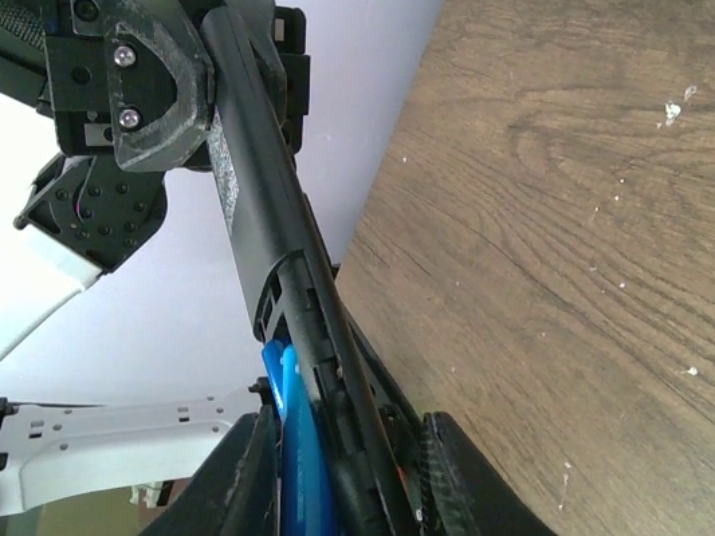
| the spot at (x=455, y=468) depth | 6.5 cm. |
| measured distance the spot at (x=582, y=414) to the spot at (x=250, y=216) | 32.2 cm. |
| depth to the spot at (x=582, y=414) | 35.6 cm. |
| sensor-to-spot at (x=0, y=39) distance | 23.6 cm. |
| the spot at (x=507, y=449) to the spot at (x=0, y=39) straight line | 41.3 cm. |
| distant one of the spot at (x=69, y=399), the spot at (x=19, y=508) | The spot at (x=69, y=399). |
| sensor-to-spot at (x=507, y=449) distance | 41.0 cm. |
| the spot at (x=250, y=216) distance from viewpoint | 11.1 cm. |
